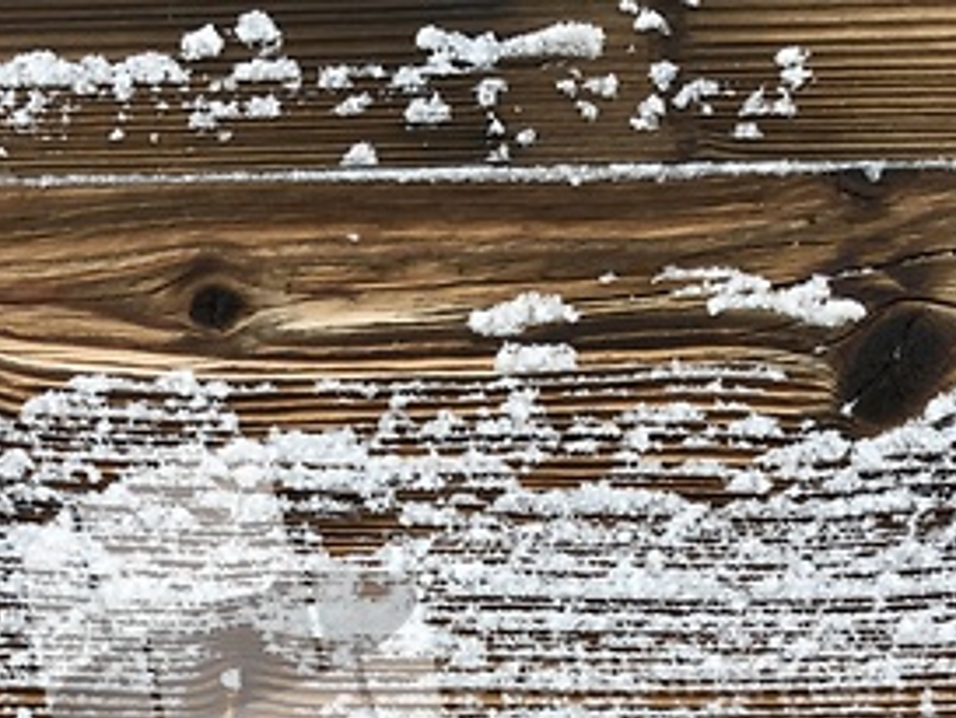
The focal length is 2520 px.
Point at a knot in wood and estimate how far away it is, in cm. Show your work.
Pixel: (894, 366)
Edges: (849, 415), (943, 313)
Apparent size = sqrt((943 - 849)**2 + (415 - 313)**2) = 139 px
Real size ~ 3.3 cm
Distance from the camera = focal length * real size / apparent size = 2520 * 3.3 / 139 = 59.8 cm
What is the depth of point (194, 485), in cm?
61.3
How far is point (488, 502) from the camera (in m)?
0.613
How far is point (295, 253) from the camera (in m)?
0.606
